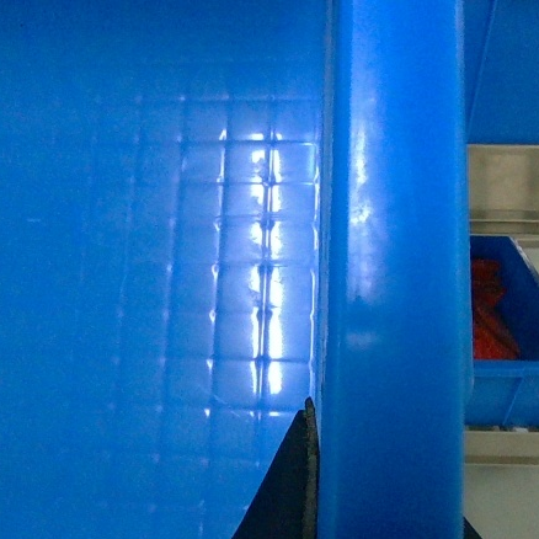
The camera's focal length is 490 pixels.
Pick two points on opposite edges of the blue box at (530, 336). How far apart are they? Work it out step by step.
True span ~ 30.8 cm
Edge pixels: (527, 426), (533, 267)
Span in the image = sqrt((533 - 527)**2 + (426 - 267)**2) = 159 px
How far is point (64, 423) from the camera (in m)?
0.215
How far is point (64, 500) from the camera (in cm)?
20.6
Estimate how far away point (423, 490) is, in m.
0.060
